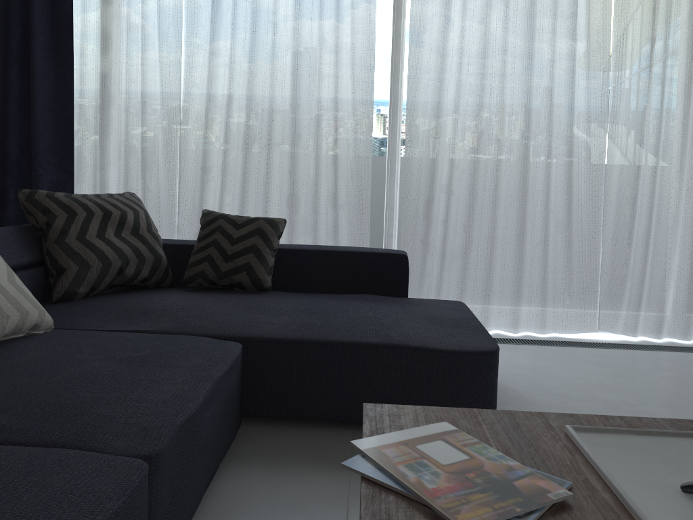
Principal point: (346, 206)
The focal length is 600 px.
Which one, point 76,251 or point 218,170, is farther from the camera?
point 218,170

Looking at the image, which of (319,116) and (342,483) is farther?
(319,116)

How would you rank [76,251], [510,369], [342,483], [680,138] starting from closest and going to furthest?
[342,483]
[76,251]
[510,369]
[680,138]

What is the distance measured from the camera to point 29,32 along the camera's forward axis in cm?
337

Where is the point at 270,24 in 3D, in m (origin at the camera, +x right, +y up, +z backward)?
(-0.44, 1.04, -3.42)

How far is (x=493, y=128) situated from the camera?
3.34 meters

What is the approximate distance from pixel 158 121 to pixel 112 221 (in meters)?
1.10

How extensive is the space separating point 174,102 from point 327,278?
1.46 meters

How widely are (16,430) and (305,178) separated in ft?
7.87

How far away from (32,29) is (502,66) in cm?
263

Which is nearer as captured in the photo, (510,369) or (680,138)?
(510,369)

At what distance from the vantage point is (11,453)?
1082mm

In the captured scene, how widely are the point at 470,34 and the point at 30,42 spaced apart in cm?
248

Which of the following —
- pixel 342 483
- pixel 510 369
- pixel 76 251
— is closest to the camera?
pixel 342 483

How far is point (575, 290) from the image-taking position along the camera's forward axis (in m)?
3.34

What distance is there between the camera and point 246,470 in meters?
1.67

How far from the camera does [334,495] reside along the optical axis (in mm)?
1556

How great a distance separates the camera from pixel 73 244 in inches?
93.4

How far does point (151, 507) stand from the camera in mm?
1147

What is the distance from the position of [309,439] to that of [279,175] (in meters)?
1.84

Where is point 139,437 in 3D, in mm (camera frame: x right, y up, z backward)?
(-415, -460, -1195)

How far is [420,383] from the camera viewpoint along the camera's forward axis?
6.38 feet

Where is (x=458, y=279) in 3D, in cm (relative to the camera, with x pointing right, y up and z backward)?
(63, -41, -336)
